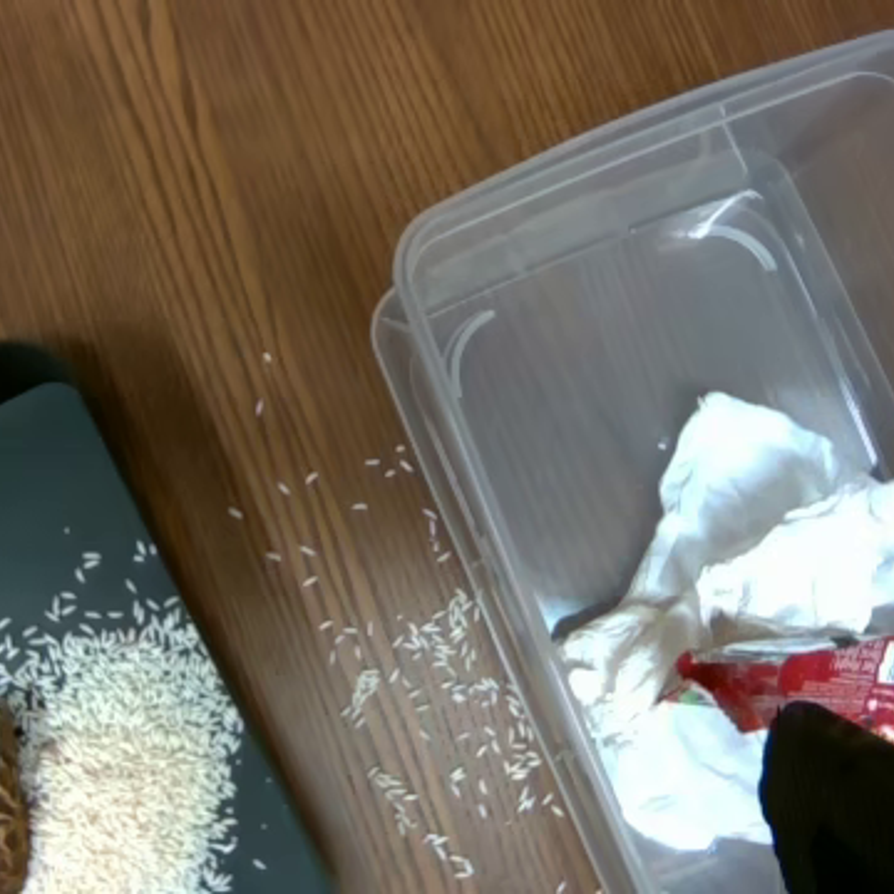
fingers to the red wrapper at (890, 681) forward along the approach axis - 0.158 metres.
L/R of the red wrapper at (890, 681) w.r.t. gripper - Right.
